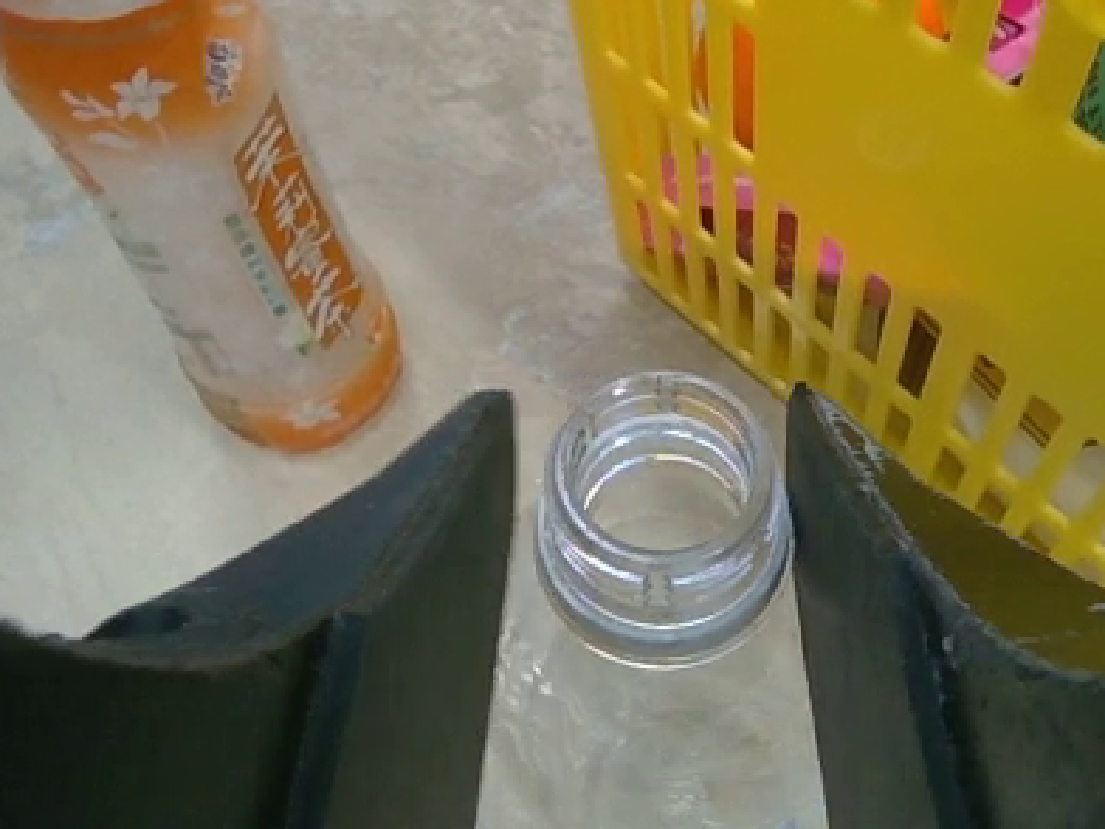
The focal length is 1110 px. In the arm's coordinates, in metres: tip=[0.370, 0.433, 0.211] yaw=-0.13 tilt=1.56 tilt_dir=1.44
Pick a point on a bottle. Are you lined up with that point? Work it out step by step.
Bottle: pixel (131, 32)
Where the gripper would land, going straight down: (646, 415)
Gap right in the image ≈ -0.101 m
Gap up in the image ≈ 0.094 m
Image right, in the arm's axes = (cos(yaw), sin(yaw)) = (cos(-0.13), sin(-0.13)) = (0.992, -0.130)
Image up, in the arm's axes = (-sin(yaw), cos(yaw)) = (0.130, 0.992)
Move = gap right × image right + gap up × image up = -0.101 × (0.992, -0.130) + 0.094 × (0.130, 0.992) = (-0.088, 0.106) m
New position = tip + move = (0.370, 0.433) + (-0.088, 0.106) = (0.282, 0.539) m
Distance to move = √((-0.088)² + 0.106²) = 0.138 m
Lined up (within 0.02 m)? 0.138 ≥ 0.02, so no
